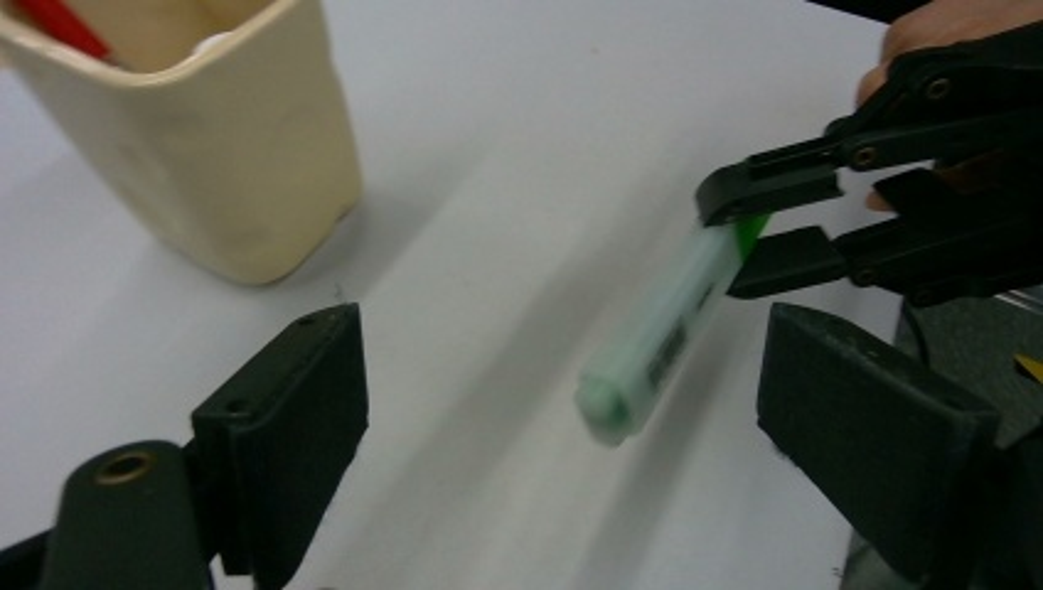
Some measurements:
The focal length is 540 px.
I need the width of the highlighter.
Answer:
2.1 cm
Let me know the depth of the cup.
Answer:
16.9 cm
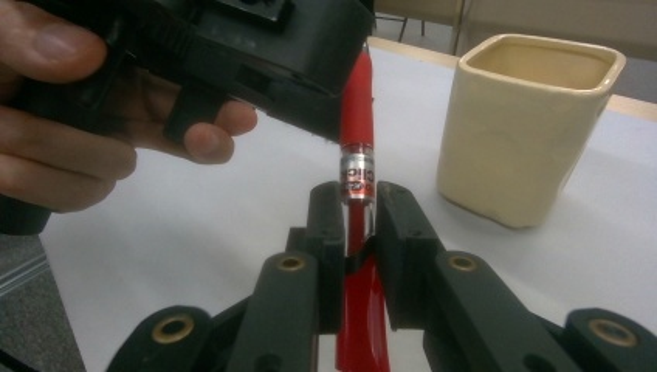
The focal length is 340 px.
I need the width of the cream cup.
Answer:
8.4 cm
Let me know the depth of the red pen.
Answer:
9.5 cm
